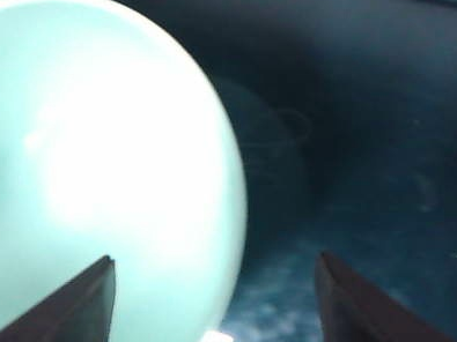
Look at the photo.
Prompt: Does the tray located at (412, 136) lie on the left-hand or right-hand side of the gripper?
Response: Right

Prompt: Does the bowl located at (31, 195) lie on the left-hand or right-hand side of the gripper?
Response: Left

Prompt: Vertically, in the gripper's view, how far is the tray located at (412, 136) from the jaws' center line?
Response: 0.6 inches up

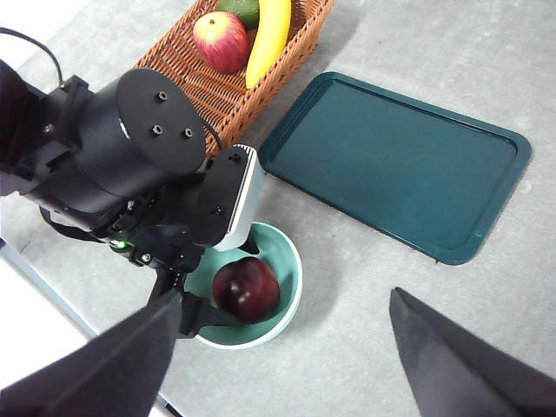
Prompt: Does the dark tray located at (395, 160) lie on the left-hand or right-hand side of the gripper?
Response: Right

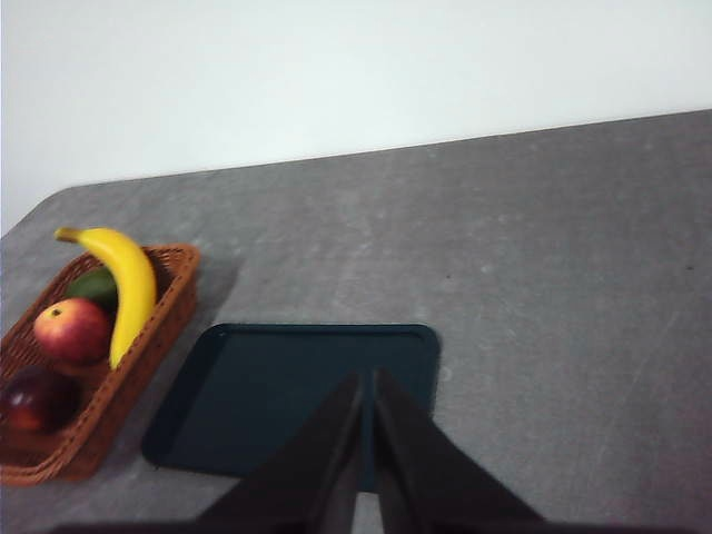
Prompt: Does the dark tray located at (296, 391) lie on the left-hand or right-hand side of the gripper?
Response: Left

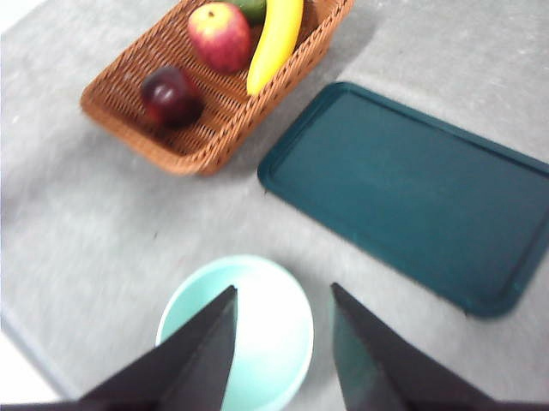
Prompt: Does the dark maroon plum lie on the left-hand or right-hand side of the gripper?
Response: Left

